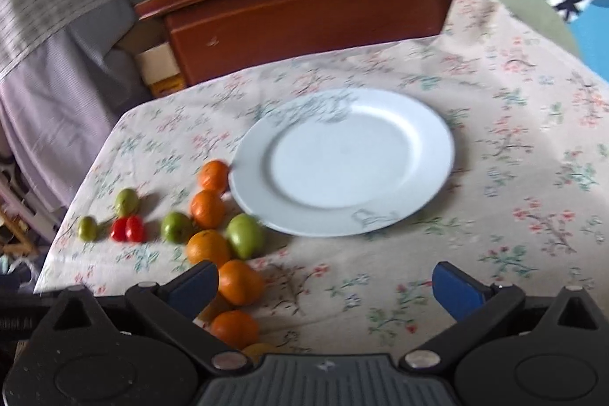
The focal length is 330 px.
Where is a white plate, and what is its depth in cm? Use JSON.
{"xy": [335, 162], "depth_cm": 29.9}
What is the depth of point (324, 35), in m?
0.434
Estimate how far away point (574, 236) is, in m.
0.198
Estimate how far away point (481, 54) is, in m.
0.382
